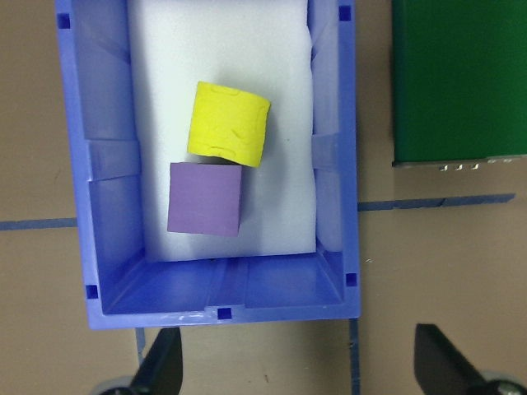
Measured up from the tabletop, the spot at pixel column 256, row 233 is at 34 mm.
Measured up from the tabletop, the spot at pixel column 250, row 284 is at 91 mm.
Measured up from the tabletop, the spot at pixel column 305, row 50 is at 31 mm.
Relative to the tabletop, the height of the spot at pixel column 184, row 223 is 91 mm.
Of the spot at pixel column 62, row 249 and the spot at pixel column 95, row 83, the spot at pixel column 95, row 83 is higher.
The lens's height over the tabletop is 403 mm.
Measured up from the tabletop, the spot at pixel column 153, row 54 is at 33 mm.
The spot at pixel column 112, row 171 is 97 mm above the tabletop.
